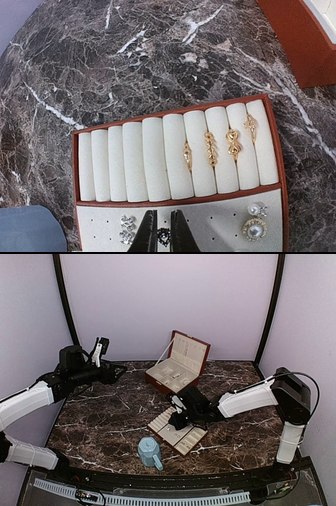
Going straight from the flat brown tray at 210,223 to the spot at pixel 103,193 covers eight centimetres.
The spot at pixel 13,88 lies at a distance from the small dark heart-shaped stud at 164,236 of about thirty-four centimetres.
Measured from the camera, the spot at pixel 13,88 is twenty-four centimetres away.
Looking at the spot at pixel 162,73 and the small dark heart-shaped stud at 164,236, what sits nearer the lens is the small dark heart-shaped stud at 164,236.
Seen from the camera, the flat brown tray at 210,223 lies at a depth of ten centimetres.
